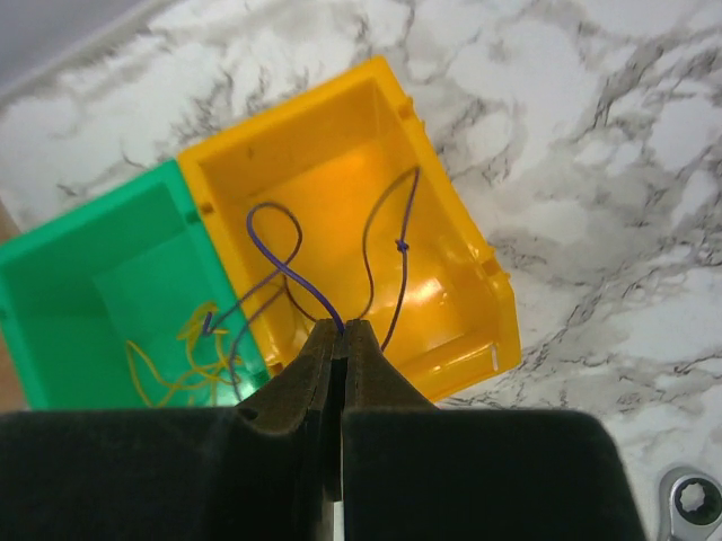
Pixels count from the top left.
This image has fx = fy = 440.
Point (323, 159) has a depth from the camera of 28.9 centimeters.
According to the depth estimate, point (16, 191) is 32.2 centimeters from the camera.
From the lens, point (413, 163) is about 23.4 centimeters away.
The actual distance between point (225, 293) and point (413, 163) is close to 11.8 centimeters.
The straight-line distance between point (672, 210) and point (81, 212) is 35.0 centimeters.
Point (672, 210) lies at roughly 28.1 centimeters from the camera.
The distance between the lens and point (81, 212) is 23.0 centimeters.
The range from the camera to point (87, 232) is 24.2 centimeters.
